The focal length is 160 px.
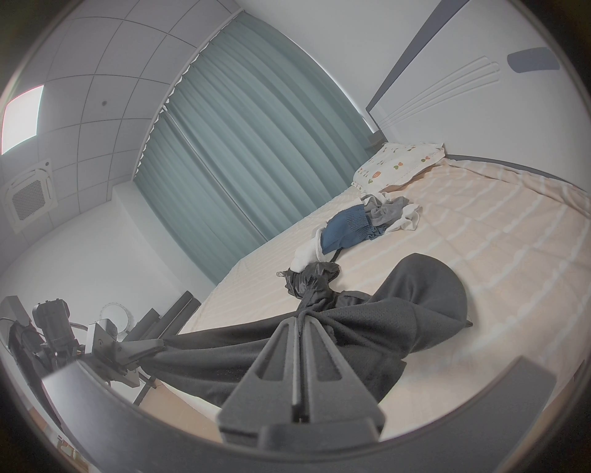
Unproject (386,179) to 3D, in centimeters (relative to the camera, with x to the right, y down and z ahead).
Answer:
(40.8, -25.8, 62.8)

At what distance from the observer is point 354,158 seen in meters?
1.480

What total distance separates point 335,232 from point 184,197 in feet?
8.011

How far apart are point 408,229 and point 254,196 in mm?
1728

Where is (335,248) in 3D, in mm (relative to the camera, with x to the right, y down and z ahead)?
(136, 41, 530)

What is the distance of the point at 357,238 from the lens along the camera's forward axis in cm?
50.4

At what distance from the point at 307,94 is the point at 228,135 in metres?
0.965

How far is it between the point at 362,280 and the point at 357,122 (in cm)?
160.1

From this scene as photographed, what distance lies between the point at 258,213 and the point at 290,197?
0.466 metres

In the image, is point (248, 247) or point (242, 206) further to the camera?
point (248, 247)

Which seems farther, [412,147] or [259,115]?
[259,115]

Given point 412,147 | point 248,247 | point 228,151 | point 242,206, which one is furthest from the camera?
point 248,247

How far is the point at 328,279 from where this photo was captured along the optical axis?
1.438 feet

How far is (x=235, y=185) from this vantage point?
1828mm

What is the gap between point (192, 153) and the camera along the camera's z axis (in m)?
1.723

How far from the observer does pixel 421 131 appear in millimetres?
539

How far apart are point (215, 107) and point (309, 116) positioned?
1110mm

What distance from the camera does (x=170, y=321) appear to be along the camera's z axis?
1.870 meters

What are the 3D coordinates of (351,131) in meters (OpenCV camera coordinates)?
(0.567, -1.047, 1.355)

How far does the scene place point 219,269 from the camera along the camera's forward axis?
2.590 meters

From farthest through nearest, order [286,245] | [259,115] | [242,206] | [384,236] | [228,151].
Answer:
[242,206]
[228,151]
[259,115]
[286,245]
[384,236]

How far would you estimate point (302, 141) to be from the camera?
1.465 meters
